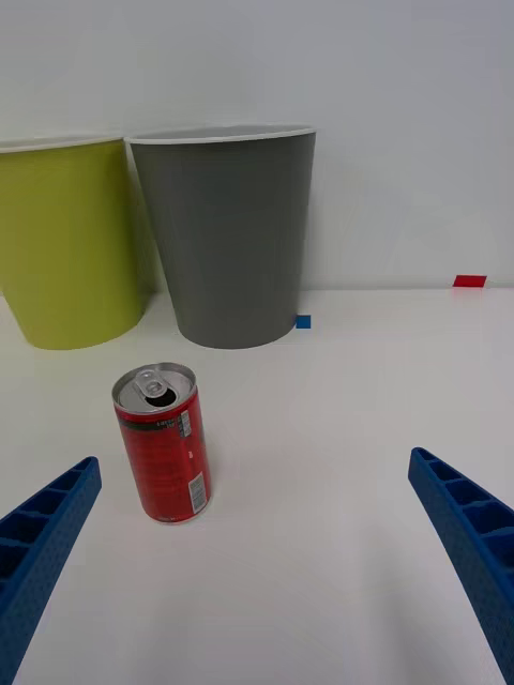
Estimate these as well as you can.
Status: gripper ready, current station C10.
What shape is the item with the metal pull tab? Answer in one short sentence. It is a cylinder.
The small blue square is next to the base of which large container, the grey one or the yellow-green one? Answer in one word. Grey
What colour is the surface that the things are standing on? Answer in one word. White
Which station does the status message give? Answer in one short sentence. The current station is C10.
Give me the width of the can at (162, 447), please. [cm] 5.0
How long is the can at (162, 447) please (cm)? 11.0
